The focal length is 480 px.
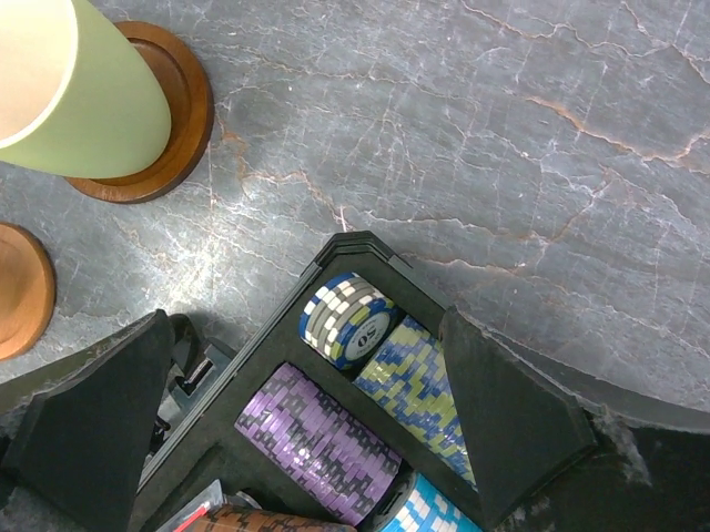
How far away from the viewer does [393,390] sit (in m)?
0.202

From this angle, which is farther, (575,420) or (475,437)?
(475,437)

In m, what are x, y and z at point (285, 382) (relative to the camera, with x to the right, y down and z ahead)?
(-0.031, 0.052, 0.211)

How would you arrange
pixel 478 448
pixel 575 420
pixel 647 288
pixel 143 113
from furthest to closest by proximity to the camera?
1. pixel 647 288
2. pixel 143 113
3. pixel 478 448
4. pixel 575 420

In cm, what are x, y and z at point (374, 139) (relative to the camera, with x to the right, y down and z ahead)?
(1.0, -7.2, 27.3)

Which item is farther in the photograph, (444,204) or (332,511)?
(444,204)

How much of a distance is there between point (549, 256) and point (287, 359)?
148mm

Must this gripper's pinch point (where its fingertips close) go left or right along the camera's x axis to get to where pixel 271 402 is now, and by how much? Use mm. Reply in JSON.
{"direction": "left", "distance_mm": 21}

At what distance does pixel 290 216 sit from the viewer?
0.903ft

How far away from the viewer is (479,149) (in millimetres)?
268

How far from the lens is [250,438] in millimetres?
211

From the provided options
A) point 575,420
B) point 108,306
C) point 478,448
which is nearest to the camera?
point 575,420

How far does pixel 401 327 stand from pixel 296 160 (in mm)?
123

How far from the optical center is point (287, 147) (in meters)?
0.277

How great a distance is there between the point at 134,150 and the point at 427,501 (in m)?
0.219

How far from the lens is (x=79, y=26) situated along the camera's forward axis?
17.3 cm

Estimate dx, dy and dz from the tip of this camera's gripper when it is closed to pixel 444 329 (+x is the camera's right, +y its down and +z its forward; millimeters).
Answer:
(43, 3, 5)

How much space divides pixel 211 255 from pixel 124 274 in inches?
2.26

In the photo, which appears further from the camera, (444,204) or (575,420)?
(444,204)

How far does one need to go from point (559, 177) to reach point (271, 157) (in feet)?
0.519

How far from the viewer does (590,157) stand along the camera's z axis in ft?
0.862

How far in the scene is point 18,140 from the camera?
0.173m

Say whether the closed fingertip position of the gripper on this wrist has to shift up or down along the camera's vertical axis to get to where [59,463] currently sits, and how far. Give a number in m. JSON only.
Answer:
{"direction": "down", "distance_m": 0.017}

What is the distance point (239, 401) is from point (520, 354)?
153 millimetres

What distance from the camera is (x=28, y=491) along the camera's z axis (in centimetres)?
6.9

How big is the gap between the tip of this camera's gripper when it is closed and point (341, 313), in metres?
0.059

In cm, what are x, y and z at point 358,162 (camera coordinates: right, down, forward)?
(0.2, -5.9, 27.3)
